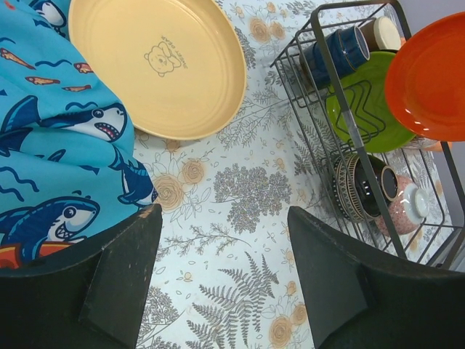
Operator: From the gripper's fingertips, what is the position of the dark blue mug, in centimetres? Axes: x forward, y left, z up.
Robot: 22.4, -16.1, 19.2
